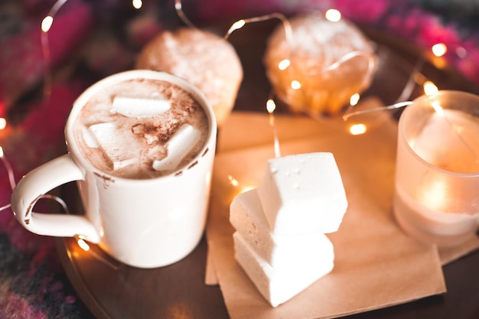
**Question:** What's the length of the vector from the muffin at (x=319, y=63) to the cup rim at (x=125, y=77)?
1: 10.3 centimetres 2: 14.6 centimetres
**Answer:** 2

**Question:** farther from camera: the muffin at (x=319, y=63) than the hot chocolate at (x=141, y=129)?
1: No 2: Yes
**Answer:** 2

**Question:** distance camera the square white marshmallow at (x=272, y=242)
1: 43.9 centimetres 2: 30.7 centimetres
**Answer:** 1

**Question:** The cup rim at (x=125, y=77): less than 100 centimetres from camera?
1: No 2: Yes
**Answer:** 2

**Question:** What's the distance from my viewpoint to the stacked marshmallow at (x=289, y=224)?
1: 22.7 centimetres 2: 12.1 centimetres 3: 6.4 centimetres 4: 42.8 centimetres
**Answer:** 4

**Question:** From the viewpoint of this shot, is the white mug at (x=125, y=201) under 19 centimetres away?
1: Yes 2: No
**Answer:** 2

